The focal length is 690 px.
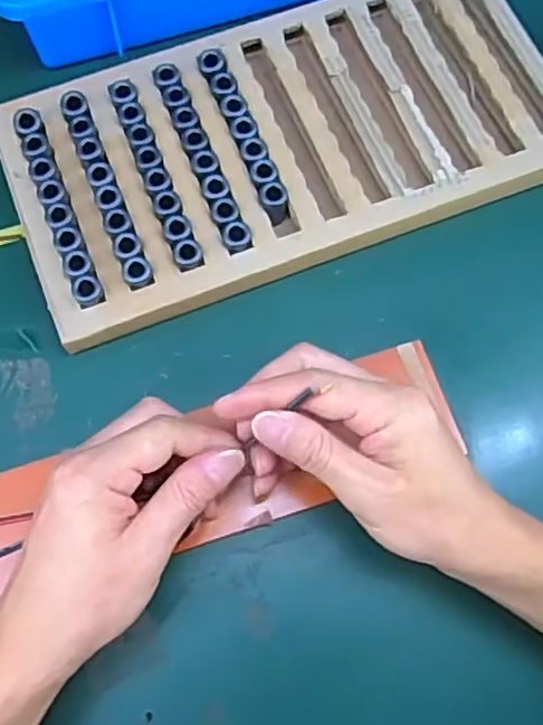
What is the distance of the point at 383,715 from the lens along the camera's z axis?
0.38 m

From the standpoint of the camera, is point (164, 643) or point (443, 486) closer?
point (443, 486)

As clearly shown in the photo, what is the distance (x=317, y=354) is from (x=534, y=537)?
13.2cm

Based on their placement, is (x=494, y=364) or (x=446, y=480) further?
(x=494, y=364)

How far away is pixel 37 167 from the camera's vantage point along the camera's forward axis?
0.41m

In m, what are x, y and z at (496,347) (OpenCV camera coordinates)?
(0.137, -0.010, 0.426)

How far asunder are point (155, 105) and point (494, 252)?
0.761 ft

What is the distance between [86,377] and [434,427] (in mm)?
209

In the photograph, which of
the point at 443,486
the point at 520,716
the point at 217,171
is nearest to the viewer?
the point at 443,486

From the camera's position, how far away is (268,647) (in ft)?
1.24

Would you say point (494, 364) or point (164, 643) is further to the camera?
point (494, 364)

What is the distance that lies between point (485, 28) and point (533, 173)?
0.12m

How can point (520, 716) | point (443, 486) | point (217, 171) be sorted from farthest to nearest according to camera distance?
point (217, 171)
point (520, 716)
point (443, 486)

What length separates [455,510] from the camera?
12.52 inches

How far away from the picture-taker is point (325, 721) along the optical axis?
0.38 m

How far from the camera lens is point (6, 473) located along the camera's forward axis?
0.39m

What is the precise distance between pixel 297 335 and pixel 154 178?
0.13m

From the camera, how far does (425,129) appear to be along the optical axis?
443 mm

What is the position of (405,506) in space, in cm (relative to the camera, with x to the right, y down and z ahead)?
(6.0, 6.5, 32.1)

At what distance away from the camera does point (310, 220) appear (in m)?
0.42

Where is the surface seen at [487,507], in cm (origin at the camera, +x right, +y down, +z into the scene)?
(10.0, 6.6, 32.9)

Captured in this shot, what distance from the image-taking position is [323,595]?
1.257 feet

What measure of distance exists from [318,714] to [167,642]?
0.09 meters
